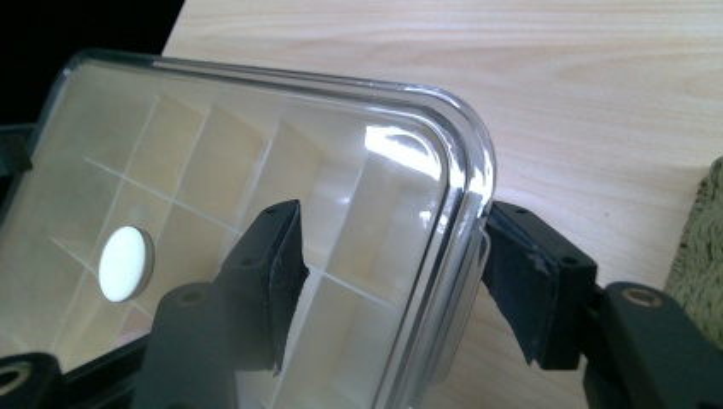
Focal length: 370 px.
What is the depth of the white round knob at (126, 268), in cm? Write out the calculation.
Real span ≈ 3.4 cm
Endpoints: (126, 227), (126, 299)
Apparent span = 299 - 227 = 72 px
Distance from the camera = focal length * real span / apparent span = 370 * 3.4 / 72 = 17.5 cm
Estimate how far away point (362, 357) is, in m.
0.193
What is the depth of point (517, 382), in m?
0.164
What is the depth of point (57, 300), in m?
0.255
